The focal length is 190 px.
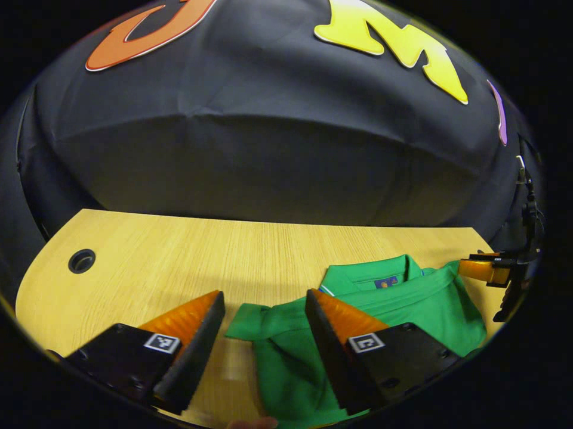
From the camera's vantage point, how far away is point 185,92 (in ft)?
0.549

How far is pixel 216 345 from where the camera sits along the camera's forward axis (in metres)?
0.118

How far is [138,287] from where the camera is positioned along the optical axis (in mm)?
141

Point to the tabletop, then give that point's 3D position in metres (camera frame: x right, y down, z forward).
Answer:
(175, 256), at (-0.131, 0.057, 0.195)

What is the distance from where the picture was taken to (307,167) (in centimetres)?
24.9

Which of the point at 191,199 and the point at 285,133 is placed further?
the point at 191,199

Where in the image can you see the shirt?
[402,310]

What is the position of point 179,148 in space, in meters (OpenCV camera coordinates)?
(-0.140, -0.101, 0.210)

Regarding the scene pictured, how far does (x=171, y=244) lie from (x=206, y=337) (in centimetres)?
16.7

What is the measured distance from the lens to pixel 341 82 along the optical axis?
178 millimetres

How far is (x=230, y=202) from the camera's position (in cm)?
27.1

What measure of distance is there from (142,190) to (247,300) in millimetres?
245

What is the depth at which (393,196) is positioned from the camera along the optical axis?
293 millimetres

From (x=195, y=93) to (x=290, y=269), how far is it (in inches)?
10.75

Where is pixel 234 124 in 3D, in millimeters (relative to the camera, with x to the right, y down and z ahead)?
(-61, -126, 203)

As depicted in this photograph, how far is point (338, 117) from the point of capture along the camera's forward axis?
0.208 metres

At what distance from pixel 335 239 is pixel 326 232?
22 millimetres

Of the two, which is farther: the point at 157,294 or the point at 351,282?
the point at 351,282

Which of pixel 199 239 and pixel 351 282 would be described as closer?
pixel 351 282
